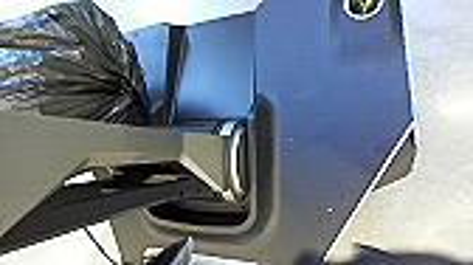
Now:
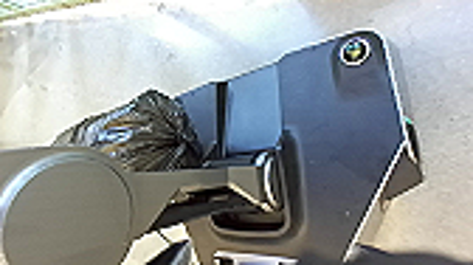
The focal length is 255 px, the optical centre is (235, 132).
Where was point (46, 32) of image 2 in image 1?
out of view
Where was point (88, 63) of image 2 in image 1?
out of view
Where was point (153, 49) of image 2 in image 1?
hidden
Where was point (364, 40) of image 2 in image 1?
out of view
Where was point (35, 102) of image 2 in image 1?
out of view
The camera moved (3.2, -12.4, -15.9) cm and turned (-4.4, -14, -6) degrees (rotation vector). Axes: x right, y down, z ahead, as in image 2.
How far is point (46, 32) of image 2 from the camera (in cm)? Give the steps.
Match in image 1: out of view, so can't triangulate
Depth ≈ 212.2 cm
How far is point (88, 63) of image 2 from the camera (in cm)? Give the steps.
Match in image 1: out of view, so can't triangulate
Depth ≈ 168.4 cm
